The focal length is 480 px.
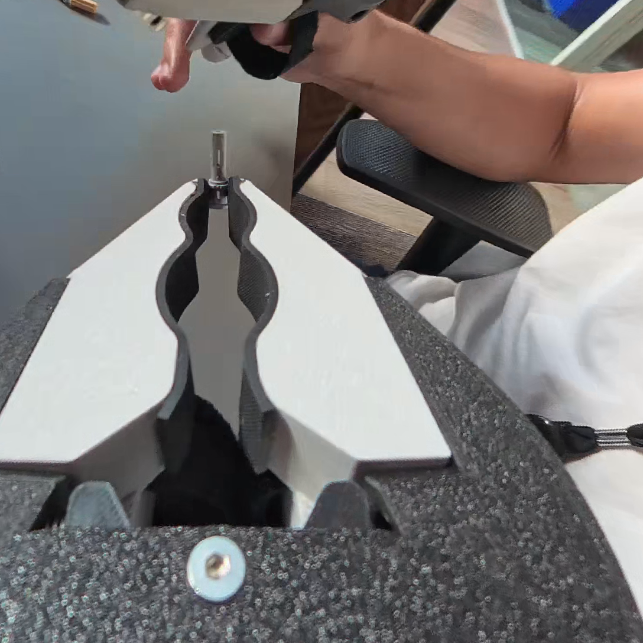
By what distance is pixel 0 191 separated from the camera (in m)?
0.198

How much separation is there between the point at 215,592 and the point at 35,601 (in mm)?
18

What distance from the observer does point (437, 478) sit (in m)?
0.072

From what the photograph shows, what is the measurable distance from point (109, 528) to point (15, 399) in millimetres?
26

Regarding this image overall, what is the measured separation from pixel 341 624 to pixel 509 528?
0.084ft

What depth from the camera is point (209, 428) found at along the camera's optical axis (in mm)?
216

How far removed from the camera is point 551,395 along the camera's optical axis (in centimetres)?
33.9

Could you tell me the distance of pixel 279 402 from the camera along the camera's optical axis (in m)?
0.075

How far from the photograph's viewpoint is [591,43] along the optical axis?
2079 millimetres

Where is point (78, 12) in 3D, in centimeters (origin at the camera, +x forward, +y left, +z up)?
(25.9, 15.9, 20.3)

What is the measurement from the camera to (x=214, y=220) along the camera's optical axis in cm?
25.7

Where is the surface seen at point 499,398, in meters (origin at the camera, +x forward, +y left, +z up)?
(0.083, -0.026, -0.010)

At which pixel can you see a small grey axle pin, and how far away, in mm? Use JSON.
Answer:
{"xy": [218, 153], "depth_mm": 137}

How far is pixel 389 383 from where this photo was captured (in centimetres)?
8.2
